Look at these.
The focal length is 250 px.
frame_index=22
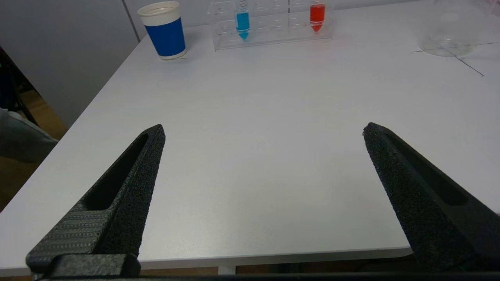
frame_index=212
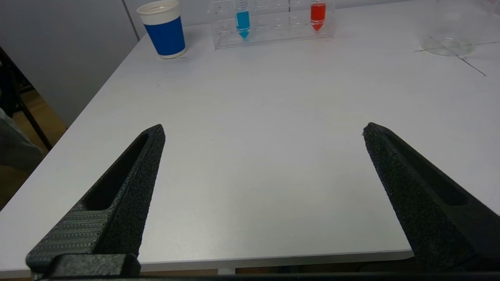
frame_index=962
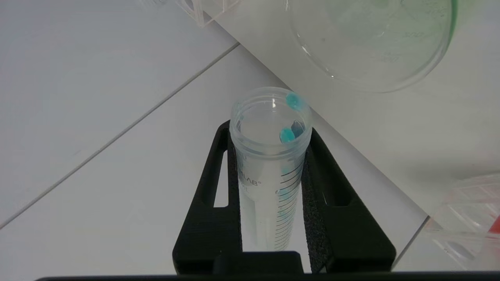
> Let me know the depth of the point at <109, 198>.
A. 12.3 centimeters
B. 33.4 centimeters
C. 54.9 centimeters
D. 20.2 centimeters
B.
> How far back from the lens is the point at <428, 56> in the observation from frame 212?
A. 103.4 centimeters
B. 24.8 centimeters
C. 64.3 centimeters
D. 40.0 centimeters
D.
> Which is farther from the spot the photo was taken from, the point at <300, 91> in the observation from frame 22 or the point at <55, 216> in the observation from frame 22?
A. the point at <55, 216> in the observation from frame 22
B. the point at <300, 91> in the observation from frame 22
B.
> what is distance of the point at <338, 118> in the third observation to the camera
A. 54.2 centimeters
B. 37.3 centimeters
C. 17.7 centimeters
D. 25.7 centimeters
B.
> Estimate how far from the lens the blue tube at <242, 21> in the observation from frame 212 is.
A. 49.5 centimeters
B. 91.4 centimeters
A.
